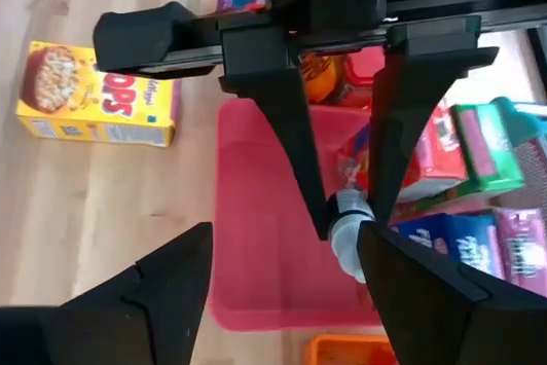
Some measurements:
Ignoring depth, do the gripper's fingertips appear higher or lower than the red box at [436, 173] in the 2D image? In the 2D image, the gripper's fingertips appear lower than the red box at [436, 173].
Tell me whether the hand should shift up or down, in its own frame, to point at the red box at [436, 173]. It's down in the gripper's frame.
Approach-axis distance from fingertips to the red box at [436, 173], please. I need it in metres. 0.130 m in the pointing direction.
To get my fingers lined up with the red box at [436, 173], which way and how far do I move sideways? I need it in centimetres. It comes to 11.4 cm to the right.
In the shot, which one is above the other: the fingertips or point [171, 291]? In the shot, the fingertips are above point [171, 291].
